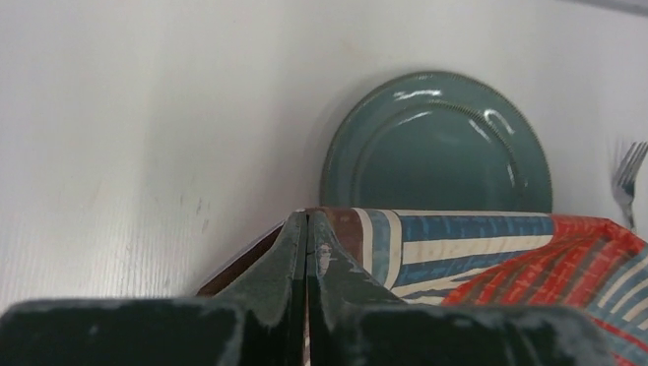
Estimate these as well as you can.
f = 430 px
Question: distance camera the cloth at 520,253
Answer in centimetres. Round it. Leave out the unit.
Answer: 24

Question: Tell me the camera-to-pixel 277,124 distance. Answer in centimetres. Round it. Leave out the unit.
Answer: 36

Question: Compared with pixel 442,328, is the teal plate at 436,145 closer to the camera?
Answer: No.

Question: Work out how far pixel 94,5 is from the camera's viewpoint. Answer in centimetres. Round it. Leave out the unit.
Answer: 33

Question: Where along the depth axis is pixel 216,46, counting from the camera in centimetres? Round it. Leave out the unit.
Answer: 35

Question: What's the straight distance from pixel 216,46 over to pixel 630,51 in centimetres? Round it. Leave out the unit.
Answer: 43

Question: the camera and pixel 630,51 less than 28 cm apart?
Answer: No.

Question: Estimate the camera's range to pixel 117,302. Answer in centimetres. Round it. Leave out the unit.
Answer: 3

